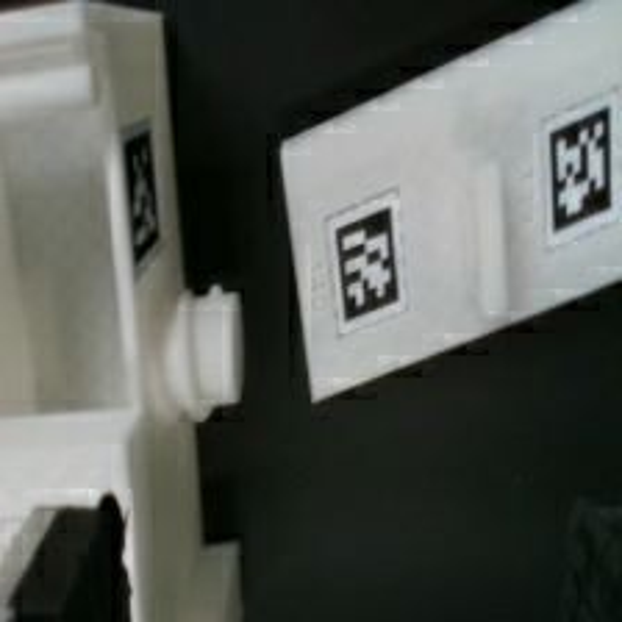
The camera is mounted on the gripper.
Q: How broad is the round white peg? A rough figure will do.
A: about 2 centimeters
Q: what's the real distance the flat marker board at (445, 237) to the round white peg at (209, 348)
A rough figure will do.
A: about 8 centimeters
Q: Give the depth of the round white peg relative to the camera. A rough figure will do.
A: about 13 centimeters
